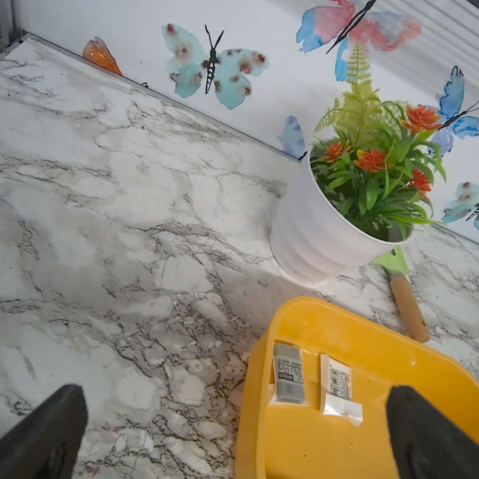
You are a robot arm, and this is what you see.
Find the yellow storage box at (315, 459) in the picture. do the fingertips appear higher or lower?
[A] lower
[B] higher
B
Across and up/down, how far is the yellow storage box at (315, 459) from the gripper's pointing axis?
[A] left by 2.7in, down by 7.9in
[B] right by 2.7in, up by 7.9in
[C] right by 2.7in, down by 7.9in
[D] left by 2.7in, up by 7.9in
C
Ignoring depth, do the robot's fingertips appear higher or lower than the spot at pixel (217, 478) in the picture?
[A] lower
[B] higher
B
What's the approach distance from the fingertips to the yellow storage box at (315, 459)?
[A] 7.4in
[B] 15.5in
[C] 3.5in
C
